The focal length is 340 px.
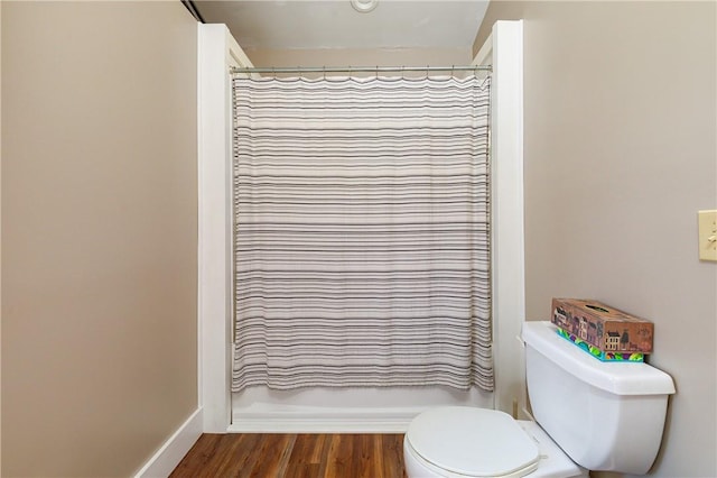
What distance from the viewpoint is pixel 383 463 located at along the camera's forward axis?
1.53 meters

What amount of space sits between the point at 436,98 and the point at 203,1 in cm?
145

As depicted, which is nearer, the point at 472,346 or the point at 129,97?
the point at 129,97

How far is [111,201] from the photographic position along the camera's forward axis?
3.69 feet

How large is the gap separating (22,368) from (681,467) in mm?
1592

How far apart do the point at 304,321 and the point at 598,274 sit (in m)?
1.29

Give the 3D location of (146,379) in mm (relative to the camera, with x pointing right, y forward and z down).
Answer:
(-816, 1318, 541)

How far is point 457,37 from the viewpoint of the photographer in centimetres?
232

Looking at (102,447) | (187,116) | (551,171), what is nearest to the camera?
(102,447)

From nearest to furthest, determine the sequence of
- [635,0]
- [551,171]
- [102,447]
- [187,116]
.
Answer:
[635,0] → [102,447] → [551,171] → [187,116]

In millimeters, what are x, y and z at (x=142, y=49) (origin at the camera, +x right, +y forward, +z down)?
(-812, 1290, -710)

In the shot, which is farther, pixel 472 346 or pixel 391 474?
pixel 472 346

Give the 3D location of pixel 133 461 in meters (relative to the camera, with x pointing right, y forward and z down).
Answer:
(-0.82, 1.25, 0.81)

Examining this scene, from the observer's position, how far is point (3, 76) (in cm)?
80

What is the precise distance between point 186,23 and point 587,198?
1861mm

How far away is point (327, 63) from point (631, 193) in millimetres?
2076

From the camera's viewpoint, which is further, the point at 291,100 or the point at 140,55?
the point at 291,100

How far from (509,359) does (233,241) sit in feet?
4.95

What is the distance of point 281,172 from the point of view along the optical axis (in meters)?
1.75

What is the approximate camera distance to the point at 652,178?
868mm

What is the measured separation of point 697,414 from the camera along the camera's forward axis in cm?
76

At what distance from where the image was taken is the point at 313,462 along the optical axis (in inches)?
60.2

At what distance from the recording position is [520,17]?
1619 mm
